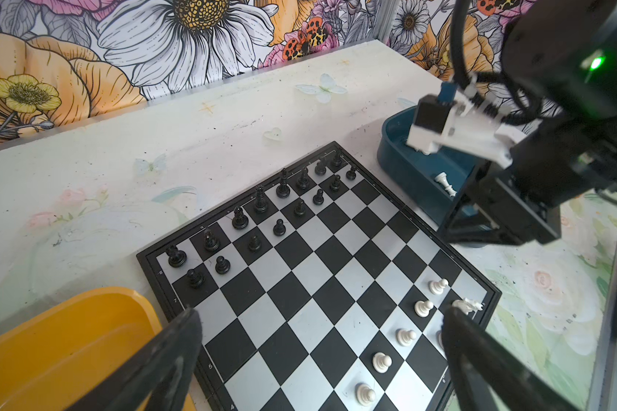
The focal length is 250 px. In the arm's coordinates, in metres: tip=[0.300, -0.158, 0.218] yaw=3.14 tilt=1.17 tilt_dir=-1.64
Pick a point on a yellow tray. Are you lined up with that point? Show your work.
Yellow tray: at (42, 366)
Going straight down, the gripper lands at: (293, 373)
Gap right in the picture ≈ -0.217 m
Gap up in the picture ≈ 0.005 m
Picture right, in the arm's axes = (cos(yaw), sin(yaw)) = (cos(3.14), sin(3.14)) = (-1.000, 0.002)
Picture up, in the arm's axes = (-sin(yaw), cos(yaw)) = (-0.002, -1.000)
Move = gap right * picture right + gap up * picture up = -0.217 * (-1.000, 0.002) + 0.005 * (-0.002, -1.000) = (0.217, -0.005) m
New position = tip + move = (0.300, -0.158) + (0.217, -0.005) = (0.517, -0.163) m
Distance to move = sqrt(0.217^2 + (-0.005)^2) = 0.217 m
Lined up (within 0.02 m)? 0.217 >= 0.02, so no
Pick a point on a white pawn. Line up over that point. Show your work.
White pawn: at (381, 361)
Going straight down, the gripper lands at: (293, 373)
Gap right in the picture ≈ 0.089 m
Gap up in the picture ≈ 0.008 m
Picture right, in the arm's axes = (cos(yaw), sin(yaw)) = (cos(3.14), sin(3.14)) = (-1.000, 0.002)
Picture up, in the arm's axes = (-sin(yaw), cos(yaw)) = (-0.002, -1.000)
Move = gap right * picture right + gap up * picture up = 0.089 * (-1.000, 0.002) + 0.008 * (-0.002, -1.000) = (-0.089, -0.008) m
New position = tip + move = (0.300, -0.158) + (-0.089, -0.008) = (0.211, -0.166) m
Distance to move = sqrt((-0.089)^2 + (-0.008)^2) = 0.089 m
Lined up before moving (within 0.02 m)? 0.089 >= 0.02, so no
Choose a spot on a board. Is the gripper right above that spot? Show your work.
Board: at (311, 303)
Going straight down, the gripper lands at: (293, 373)
Gap right in the picture ≈ 0.016 m
Gap up in the picture ≈ 0.060 m
Picture right, in the arm's axes = (cos(yaw), sin(yaw)) = (cos(3.14), sin(3.14)) = (-1.000, 0.002)
Picture up, in the arm's axes = (-sin(yaw), cos(yaw)) = (-0.002, -1.000)
Move = gap right * picture right + gap up * picture up = 0.016 * (-1.000, 0.002) + 0.060 * (-0.002, -1.000) = (-0.016, -0.060) m
New position = tip + move = (0.300, -0.158) + (-0.016, -0.060) = (0.284, -0.218) m
Distance to move = sqrt((-0.016)^2 + (-0.060)^2) = 0.062 m
Lined up (within 0.02 m)? 0.062 >= 0.02, so no
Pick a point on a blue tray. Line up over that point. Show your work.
Blue tray: at (413, 168)
Going straight down, the gripper lands at: (293, 373)
Gap right in the picture ≈ 0.163 m
Gap up in the picture ≈ 0.229 m
Picture right, in the arm's axes = (cos(yaw), sin(yaw)) = (cos(3.14), sin(3.14)) = (-1.000, 0.002)
Picture up, in the arm's axes = (-sin(yaw), cos(yaw)) = (-0.002, -1.000)
Move = gap right * picture right + gap up * picture up = 0.163 * (-1.000, 0.002) + 0.229 * (-0.002, -1.000) = (-0.163, -0.229) m
New position = tip + move = (0.300, -0.158) + (-0.163, -0.229) = (0.137, -0.387) m
Distance to move = sqrt((-0.163)^2 + (-0.229)^2) = 0.281 m
Lined up before moving (within 0.02 m)? 0.281 >= 0.02, so no
